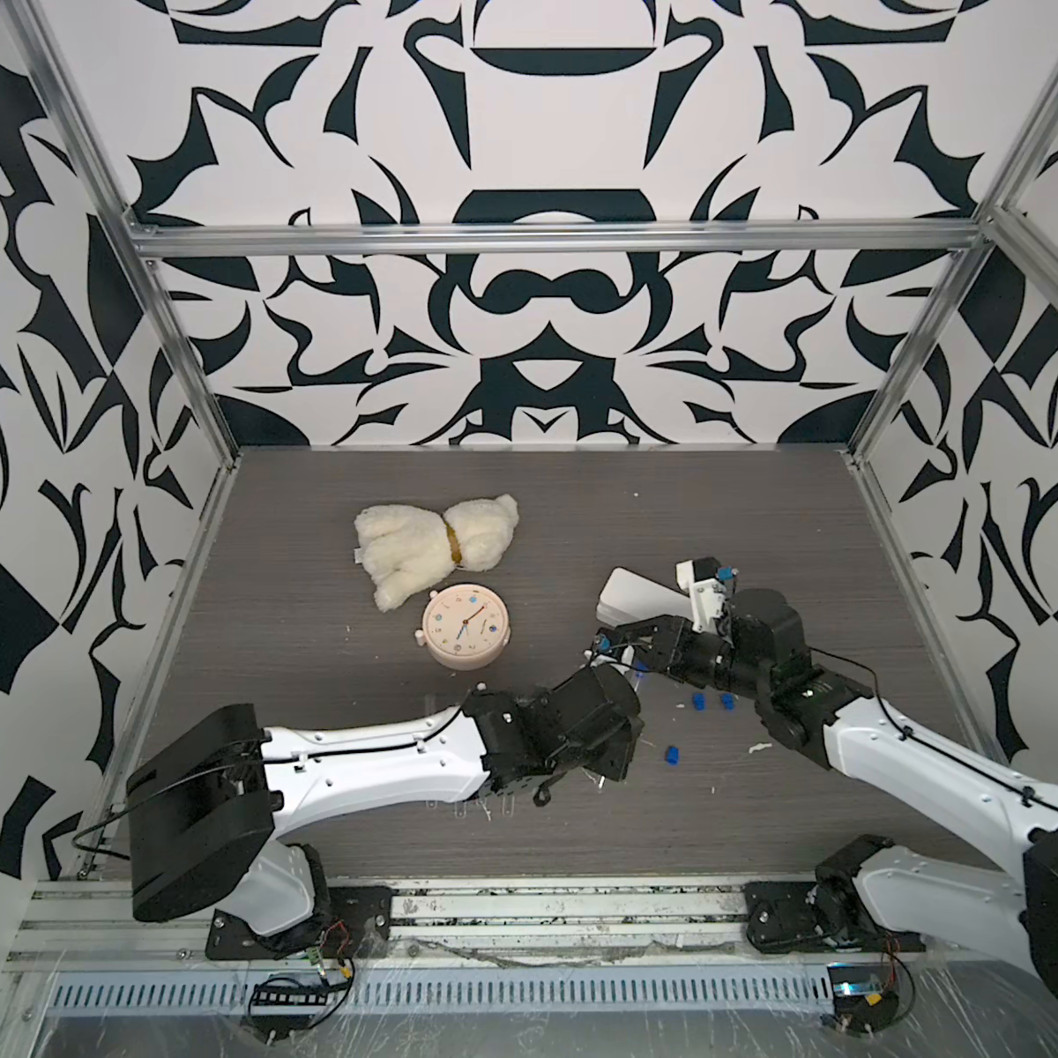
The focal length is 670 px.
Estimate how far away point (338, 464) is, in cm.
124.9
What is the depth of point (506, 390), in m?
1.180
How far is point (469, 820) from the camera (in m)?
0.830
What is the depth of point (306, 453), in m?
1.259
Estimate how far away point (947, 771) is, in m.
0.513
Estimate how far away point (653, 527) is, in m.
1.129
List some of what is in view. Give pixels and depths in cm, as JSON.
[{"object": "pink round alarm clock", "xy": [465, 625], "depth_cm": 96.7}, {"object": "cream plush dog toy", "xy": [403, 549], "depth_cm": 96.4}, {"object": "aluminium base rail", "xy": [663, 928], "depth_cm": 75.6}]
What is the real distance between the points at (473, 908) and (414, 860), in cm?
8.9
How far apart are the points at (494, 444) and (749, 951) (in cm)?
86.6
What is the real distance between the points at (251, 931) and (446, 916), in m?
0.240
